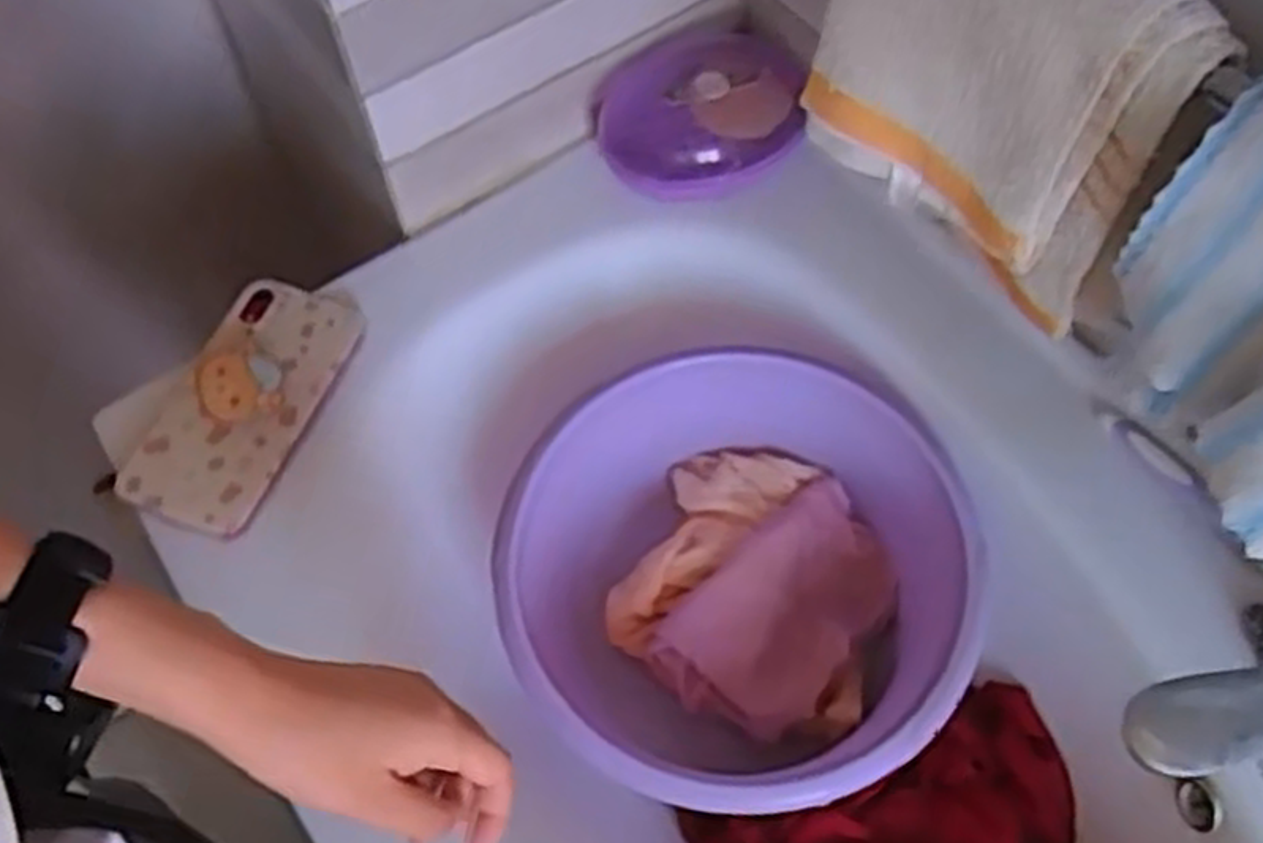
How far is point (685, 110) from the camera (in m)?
0.697
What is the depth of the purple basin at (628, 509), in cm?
66.2
